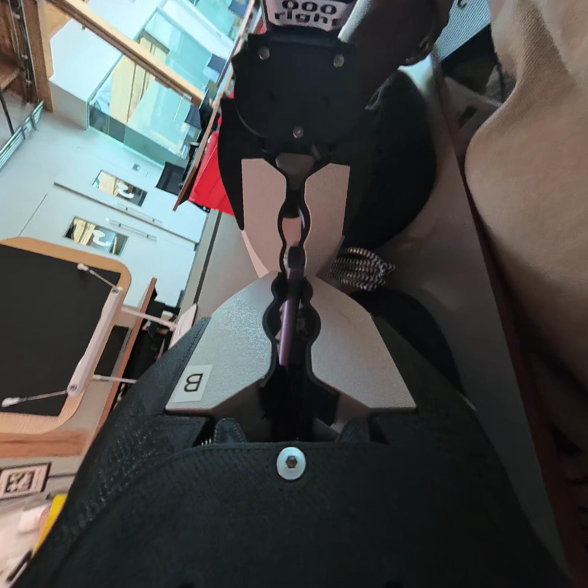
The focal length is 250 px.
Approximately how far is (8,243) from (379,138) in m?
0.689

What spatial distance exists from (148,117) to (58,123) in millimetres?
1454

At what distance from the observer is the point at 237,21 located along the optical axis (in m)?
4.856

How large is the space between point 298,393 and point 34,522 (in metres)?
2.664

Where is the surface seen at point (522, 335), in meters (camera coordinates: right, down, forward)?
(0.104, 0.019, 0.112)

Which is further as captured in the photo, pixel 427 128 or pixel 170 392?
pixel 427 128

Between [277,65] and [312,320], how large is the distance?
0.139 metres

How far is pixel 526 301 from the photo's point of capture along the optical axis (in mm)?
109

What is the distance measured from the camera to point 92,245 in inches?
163.31

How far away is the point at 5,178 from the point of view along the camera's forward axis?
3.692 metres

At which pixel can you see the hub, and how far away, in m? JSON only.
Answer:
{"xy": [288, 321], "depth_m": 0.123}

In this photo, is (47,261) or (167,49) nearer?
(47,261)

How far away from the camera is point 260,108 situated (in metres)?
0.136

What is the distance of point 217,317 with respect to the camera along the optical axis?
0.094m

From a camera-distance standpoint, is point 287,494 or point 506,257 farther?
point 506,257

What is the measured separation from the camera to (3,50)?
11.575ft

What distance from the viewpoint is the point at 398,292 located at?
0.148 metres

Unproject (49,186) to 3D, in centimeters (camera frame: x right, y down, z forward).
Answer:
(-396.2, -173.2, 399.2)
